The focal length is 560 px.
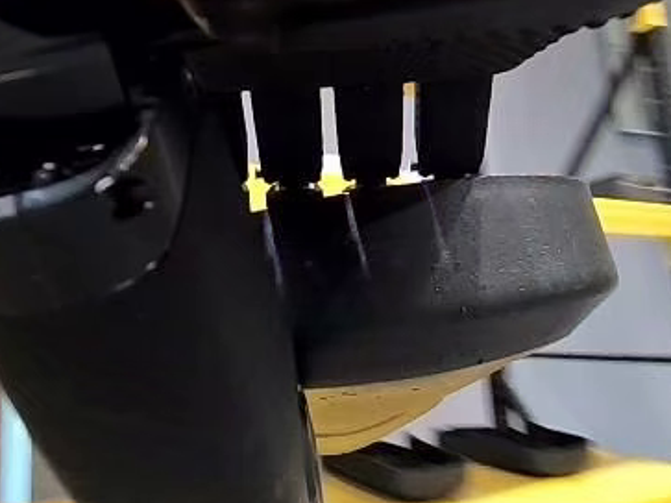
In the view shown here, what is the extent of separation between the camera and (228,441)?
2.97 inches

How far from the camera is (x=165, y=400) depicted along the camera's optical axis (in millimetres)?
68

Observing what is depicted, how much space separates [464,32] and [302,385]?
54 mm

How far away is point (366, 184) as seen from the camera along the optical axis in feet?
0.351

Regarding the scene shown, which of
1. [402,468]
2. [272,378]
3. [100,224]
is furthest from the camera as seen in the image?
[402,468]

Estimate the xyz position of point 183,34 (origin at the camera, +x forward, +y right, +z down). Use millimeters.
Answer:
(57, -16, -23)

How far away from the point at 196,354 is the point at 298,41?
0.038m

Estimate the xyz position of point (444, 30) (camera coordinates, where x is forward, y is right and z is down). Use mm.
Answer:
(59, 12, -24)

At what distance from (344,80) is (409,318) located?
3.6 cm

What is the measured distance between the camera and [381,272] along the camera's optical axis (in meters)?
0.086

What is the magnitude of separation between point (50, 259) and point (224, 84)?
0.095ft

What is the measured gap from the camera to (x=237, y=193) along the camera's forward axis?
0.067m

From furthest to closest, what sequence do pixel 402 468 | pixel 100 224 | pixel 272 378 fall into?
1. pixel 402 468
2. pixel 272 378
3. pixel 100 224

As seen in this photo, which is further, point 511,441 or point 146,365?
point 511,441

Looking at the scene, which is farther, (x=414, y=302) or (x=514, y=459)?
(x=514, y=459)

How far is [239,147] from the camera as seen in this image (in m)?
0.073

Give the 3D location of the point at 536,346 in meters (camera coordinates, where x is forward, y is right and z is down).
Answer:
(0.096, 0.034, 0.016)

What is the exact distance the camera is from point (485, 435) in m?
0.868

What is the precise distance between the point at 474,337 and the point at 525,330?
11 millimetres

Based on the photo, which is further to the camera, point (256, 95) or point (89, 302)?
point (256, 95)

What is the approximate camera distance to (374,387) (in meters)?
0.088

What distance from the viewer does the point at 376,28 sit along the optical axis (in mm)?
57
